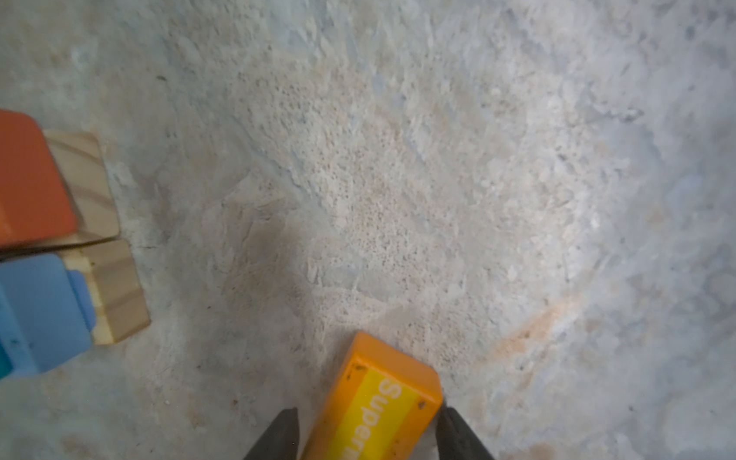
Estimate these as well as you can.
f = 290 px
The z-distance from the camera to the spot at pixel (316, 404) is 3.9 inches.
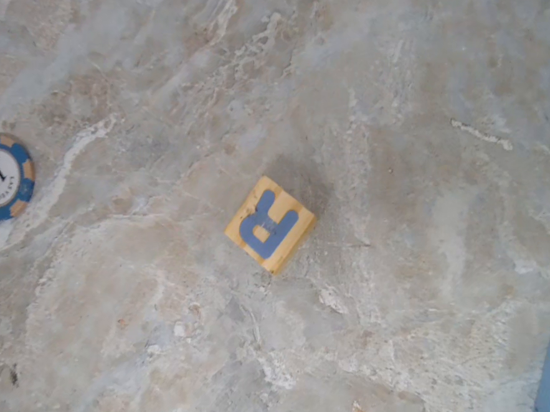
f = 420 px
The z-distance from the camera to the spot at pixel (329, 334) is 7.3 inches.
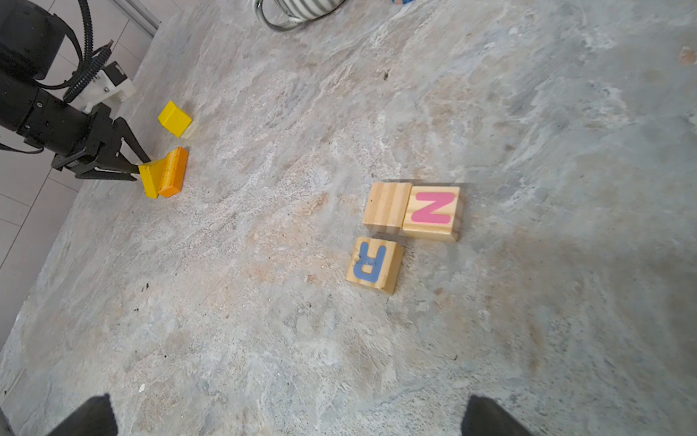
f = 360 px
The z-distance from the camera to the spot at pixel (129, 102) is 24.8 inches.
